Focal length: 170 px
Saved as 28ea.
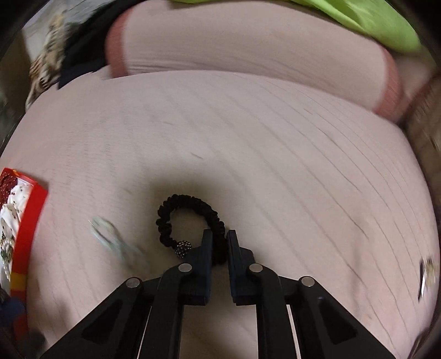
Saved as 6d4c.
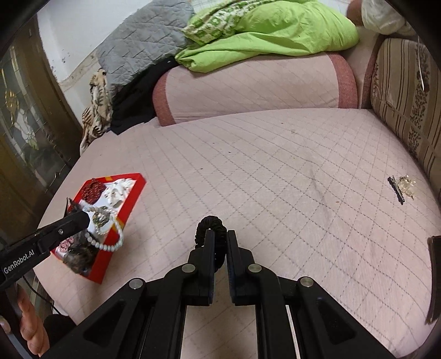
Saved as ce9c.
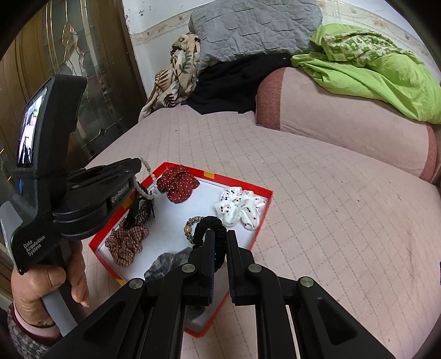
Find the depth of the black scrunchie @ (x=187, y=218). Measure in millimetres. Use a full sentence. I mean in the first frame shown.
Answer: The black scrunchie @ (x=187, y=218) has a depth from the camera of 138 mm.
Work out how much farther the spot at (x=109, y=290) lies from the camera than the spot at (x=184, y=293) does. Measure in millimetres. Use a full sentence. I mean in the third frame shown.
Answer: Taking the spot at (x=184, y=293) as the reference, the spot at (x=109, y=290) is farther away by 147 mm.
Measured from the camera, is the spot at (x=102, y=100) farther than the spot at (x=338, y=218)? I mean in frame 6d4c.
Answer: Yep
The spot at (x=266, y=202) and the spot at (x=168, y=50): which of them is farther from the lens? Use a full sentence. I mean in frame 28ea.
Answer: Seen from the camera, of the spot at (x=266, y=202) and the spot at (x=168, y=50) the further one is the spot at (x=168, y=50).
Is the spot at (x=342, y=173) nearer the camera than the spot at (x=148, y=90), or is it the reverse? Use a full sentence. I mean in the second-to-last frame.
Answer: In the depth comparison of the spot at (x=342, y=173) and the spot at (x=148, y=90), the closer one is the spot at (x=342, y=173).
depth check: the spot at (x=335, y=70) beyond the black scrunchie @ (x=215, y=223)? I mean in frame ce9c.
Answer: Yep
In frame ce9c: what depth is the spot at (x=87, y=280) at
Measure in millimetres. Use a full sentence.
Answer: Along the camera's viewing axis, the spot at (x=87, y=280) is 226 mm out.
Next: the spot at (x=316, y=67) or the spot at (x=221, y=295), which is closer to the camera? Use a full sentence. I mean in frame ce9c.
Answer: Of the two, the spot at (x=316, y=67) and the spot at (x=221, y=295), the one nearest the camera is the spot at (x=221, y=295).
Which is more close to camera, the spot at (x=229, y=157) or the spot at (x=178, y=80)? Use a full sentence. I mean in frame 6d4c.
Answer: Checking the spot at (x=229, y=157) against the spot at (x=178, y=80), the one with less depth is the spot at (x=229, y=157).
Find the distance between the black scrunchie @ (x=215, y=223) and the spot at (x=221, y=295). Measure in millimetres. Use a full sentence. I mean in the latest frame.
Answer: Going straight from the black scrunchie @ (x=215, y=223) to the spot at (x=221, y=295) covers 137 mm.
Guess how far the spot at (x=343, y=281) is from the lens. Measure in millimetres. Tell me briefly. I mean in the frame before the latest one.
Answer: The depth of the spot at (x=343, y=281) is 148 mm.
